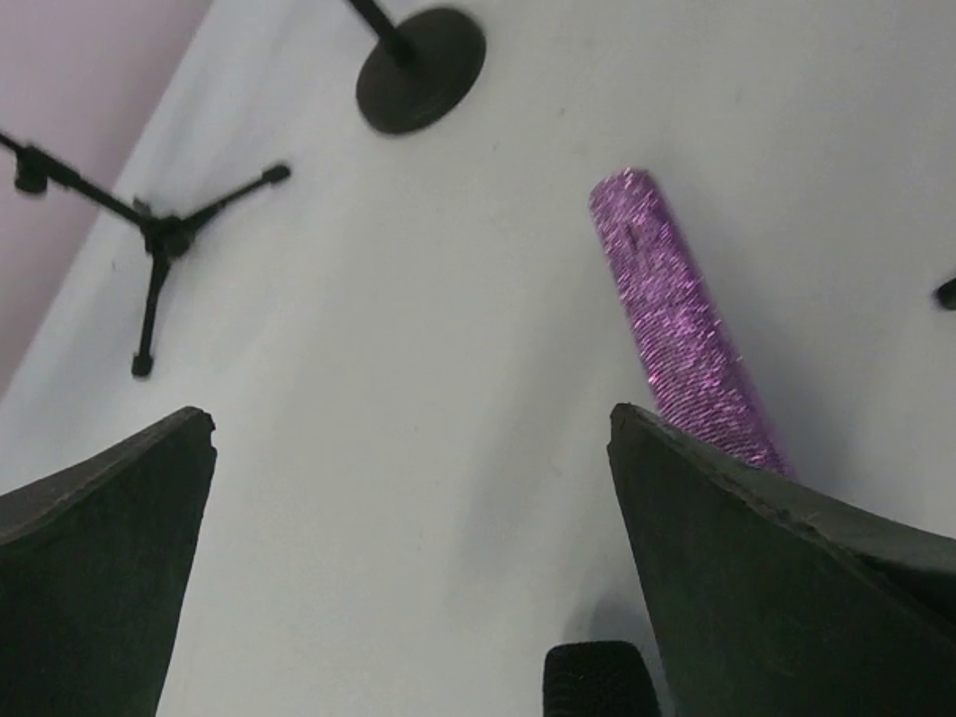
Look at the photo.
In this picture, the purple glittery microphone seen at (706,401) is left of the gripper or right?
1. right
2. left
1.
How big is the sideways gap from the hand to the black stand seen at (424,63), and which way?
Right by 8 mm.
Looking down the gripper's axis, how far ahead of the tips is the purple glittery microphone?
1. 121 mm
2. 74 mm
2.
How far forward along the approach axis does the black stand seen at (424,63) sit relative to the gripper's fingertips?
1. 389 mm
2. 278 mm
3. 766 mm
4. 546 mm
1.
